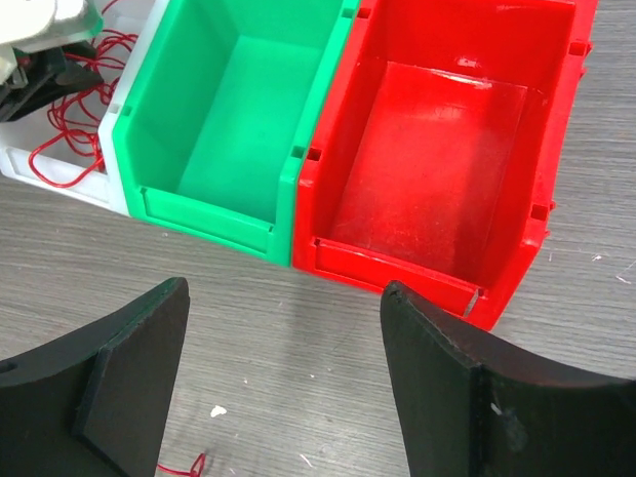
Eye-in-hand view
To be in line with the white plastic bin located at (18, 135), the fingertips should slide 20.1 cm left.
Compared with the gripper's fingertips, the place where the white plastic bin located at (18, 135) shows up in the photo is higher.
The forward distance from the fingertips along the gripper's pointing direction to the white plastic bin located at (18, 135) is 19.0 cm.
